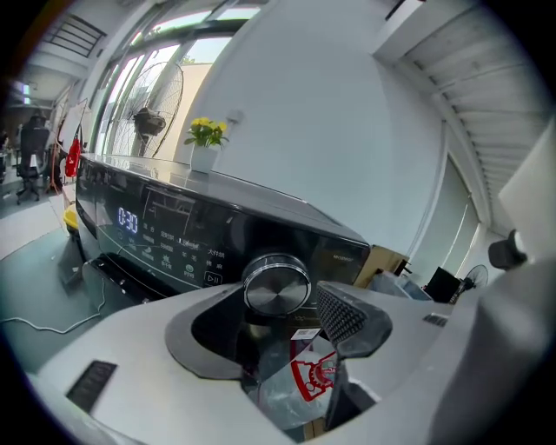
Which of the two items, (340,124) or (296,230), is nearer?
(296,230)

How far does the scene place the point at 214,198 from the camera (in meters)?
0.103

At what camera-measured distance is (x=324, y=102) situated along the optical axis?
0.699 meters

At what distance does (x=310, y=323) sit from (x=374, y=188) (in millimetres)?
1073

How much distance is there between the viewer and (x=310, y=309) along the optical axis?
14.3cm

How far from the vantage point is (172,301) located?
0.064 metres

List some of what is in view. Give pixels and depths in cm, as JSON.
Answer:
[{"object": "dial", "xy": [275, 284], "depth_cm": 10.4}]

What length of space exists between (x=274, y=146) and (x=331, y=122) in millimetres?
431

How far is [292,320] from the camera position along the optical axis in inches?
5.64

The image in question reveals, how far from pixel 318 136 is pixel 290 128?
19.3cm

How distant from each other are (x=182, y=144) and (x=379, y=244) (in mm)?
1777

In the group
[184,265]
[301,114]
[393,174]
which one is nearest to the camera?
[184,265]

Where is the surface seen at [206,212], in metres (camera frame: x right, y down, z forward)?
(-0.063, -0.007, 0.102)

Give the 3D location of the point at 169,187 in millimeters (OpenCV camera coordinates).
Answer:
(-100, -31, 95)

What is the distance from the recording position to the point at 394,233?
0.994 metres

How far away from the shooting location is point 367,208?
915 mm

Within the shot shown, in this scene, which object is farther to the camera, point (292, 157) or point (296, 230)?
point (292, 157)

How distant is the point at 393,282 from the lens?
0.847 m
